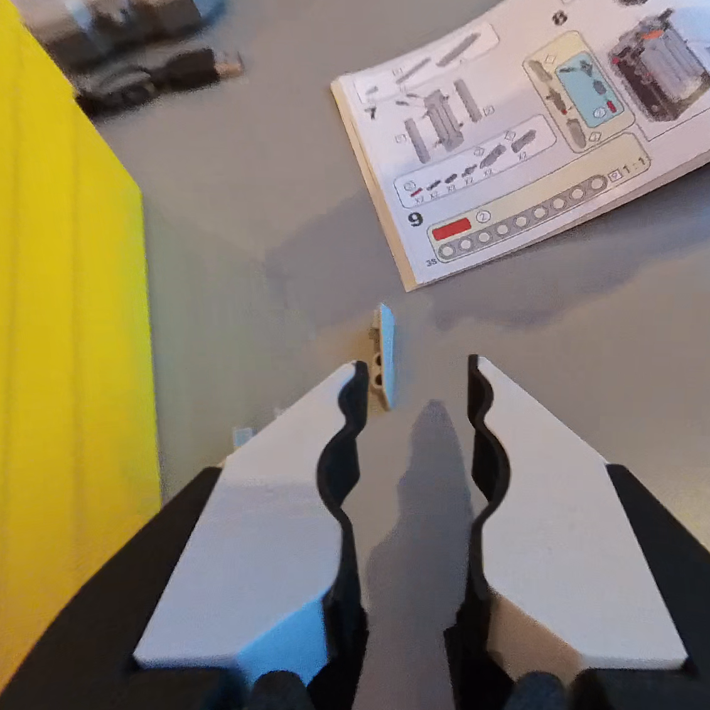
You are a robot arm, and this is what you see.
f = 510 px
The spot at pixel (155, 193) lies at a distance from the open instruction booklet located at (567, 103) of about 19.5 cm.
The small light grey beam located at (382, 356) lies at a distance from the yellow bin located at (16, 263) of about 11.2 cm.
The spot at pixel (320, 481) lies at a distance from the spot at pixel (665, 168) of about 18.6 cm.
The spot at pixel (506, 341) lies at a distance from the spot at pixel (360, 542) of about 9.4 cm.
